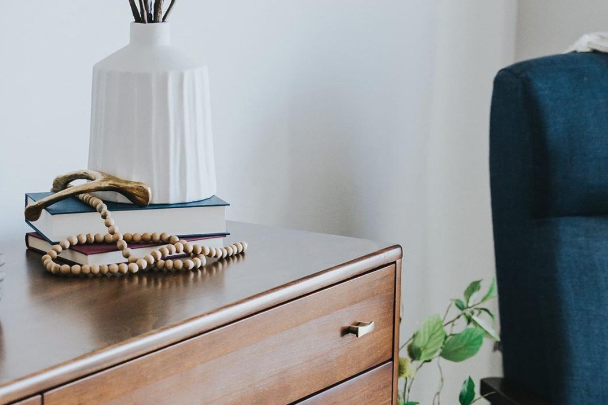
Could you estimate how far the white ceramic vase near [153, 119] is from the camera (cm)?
153.3cm.
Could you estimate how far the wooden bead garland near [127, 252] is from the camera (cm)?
145.6cm.
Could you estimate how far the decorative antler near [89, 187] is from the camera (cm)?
150.5cm.
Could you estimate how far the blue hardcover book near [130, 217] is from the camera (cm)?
151.3cm.
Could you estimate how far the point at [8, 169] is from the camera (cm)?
166.1cm.
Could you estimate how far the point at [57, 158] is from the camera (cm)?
172.6cm.
